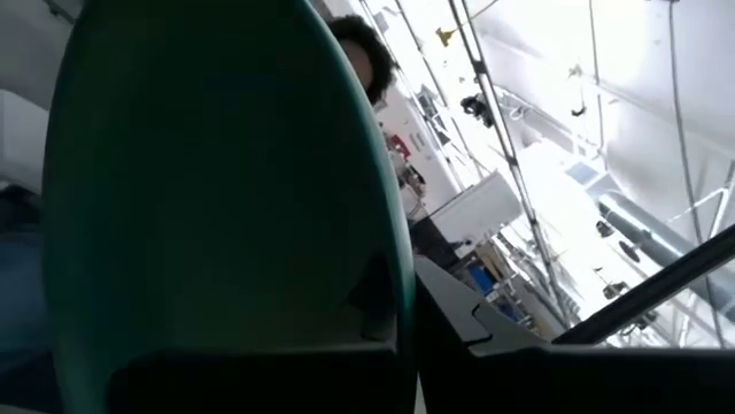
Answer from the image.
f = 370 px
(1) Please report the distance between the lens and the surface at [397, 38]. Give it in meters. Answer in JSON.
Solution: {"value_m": 3.995}
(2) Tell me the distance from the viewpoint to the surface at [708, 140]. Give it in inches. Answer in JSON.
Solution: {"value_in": 95.6}
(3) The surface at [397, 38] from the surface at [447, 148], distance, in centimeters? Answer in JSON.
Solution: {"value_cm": 130.0}
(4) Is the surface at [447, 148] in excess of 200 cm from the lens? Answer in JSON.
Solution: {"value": true}
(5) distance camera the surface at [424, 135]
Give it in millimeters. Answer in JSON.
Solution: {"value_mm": 4113}
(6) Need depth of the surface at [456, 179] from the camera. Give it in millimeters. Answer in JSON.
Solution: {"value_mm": 4149}
